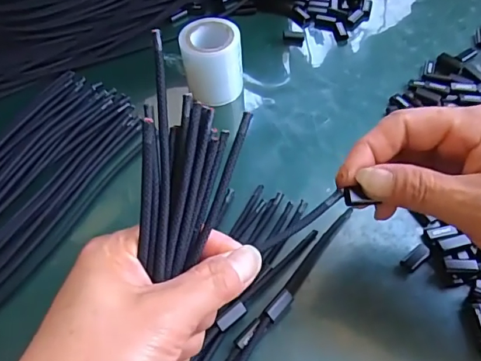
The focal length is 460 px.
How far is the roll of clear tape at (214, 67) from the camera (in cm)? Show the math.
Endpoints: (210, 17), (210, 106)
Real span ≈ 7.1 cm
Apparent span = 106 - 17 = 89 px
Distance = focal length × real span / apparent span = 460 × 7.1 / 89 = 36.7 cm
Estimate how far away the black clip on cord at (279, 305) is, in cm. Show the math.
Endpoints: (290, 293), (269, 317)
Real span ≈ 1.9 cm
Apparent span = √((290 - 269)² + (317 - 293)²) = 32 px
Distance = focal length × real span / apparent span = 460 × 1.9 / 32 = 27.3 cm
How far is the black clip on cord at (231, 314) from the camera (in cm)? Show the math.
Endpoints: (218, 327), (244, 305)
Real span ≈ 1.9 cm
Apparent span = √((244 - 218)² + (327 - 305)²) = 34 px
Distance = focal length × real span / apparent span = 460 × 1.9 / 34 = 25.7 cm
